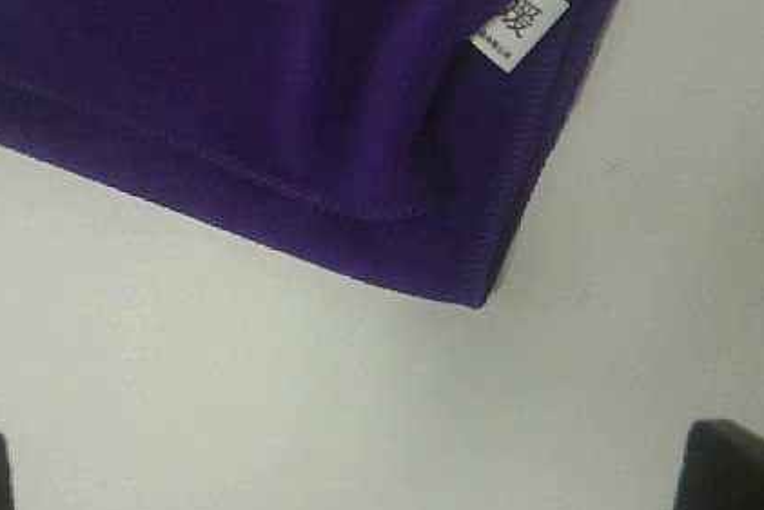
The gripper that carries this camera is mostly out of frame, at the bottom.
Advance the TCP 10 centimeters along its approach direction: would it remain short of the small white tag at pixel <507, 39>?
yes
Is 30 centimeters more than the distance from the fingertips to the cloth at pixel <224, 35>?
yes
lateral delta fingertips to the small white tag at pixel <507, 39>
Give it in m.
right by 0.054 meters
